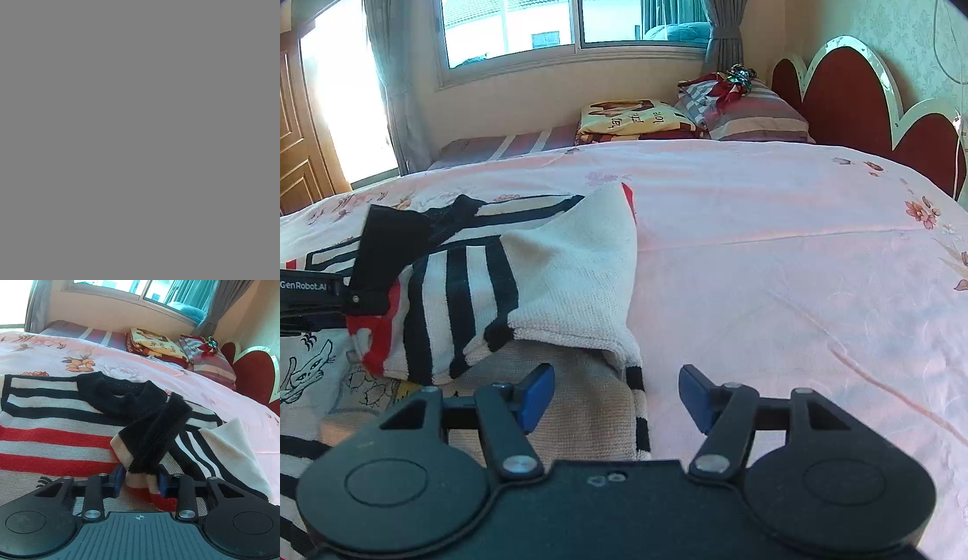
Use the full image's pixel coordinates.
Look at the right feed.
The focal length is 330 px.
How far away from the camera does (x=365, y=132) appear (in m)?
1.998

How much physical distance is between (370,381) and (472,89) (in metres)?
1.928

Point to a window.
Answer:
(573, 22)

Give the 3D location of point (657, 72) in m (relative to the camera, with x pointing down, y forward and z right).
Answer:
(-1.185, 1.584, 0.192)

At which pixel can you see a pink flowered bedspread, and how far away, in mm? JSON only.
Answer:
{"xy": [779, 259], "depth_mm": 261}

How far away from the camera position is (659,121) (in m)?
1.187

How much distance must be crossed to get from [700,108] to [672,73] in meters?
0.572

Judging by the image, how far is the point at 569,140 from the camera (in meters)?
1.456

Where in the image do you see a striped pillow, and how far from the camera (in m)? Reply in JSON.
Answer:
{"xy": [753, 112], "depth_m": 1.075}

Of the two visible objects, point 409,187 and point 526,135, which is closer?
point 409,187

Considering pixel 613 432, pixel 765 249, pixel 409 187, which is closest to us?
pixel 613 432

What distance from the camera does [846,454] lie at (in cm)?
5.0

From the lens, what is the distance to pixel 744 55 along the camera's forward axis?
58.06 inches

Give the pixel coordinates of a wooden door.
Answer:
[292, 162]

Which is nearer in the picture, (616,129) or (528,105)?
(616,129)

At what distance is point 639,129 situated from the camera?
3.876 ft

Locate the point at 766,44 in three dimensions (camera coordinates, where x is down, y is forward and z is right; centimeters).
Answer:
(-140.6, 142.5, 84.8)

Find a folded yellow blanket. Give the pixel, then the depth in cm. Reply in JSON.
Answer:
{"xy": [631, 120], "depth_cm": 123.5}

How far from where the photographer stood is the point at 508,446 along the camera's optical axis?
0.196ft

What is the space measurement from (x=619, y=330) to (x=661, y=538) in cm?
12.4

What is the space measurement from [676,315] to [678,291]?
0.080 ft

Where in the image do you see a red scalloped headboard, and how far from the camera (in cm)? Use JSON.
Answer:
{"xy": [845, 97], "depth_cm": 98.8}

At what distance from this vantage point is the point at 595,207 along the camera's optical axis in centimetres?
23.9
